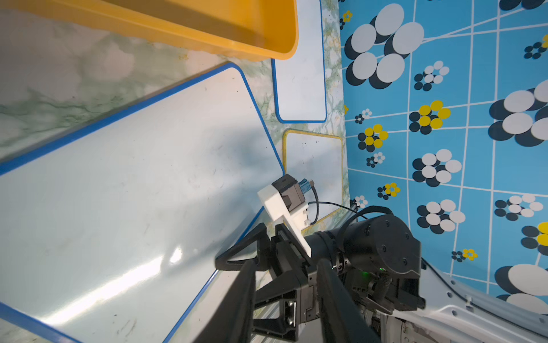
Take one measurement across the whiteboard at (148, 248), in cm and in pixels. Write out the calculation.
Physical size ≈ 22.6 cm
Edges: (93, 124), (179, 319)
Apparent size = √((179 − 93)² + (319 − 124)²) = 213 px
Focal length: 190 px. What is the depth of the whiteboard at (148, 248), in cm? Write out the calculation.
Depth = focal length × physical size ÷ apparent size = 190 × 22.6 ÷ 213 = 20.2 cm
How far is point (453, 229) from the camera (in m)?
0.583
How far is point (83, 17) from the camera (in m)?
0.145
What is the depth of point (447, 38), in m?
0.503
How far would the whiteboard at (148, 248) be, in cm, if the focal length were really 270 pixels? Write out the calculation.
Depth = focal length × physical size ÷ apparent size = 270 × 22.6 ÷ 213 = 28.6 cm
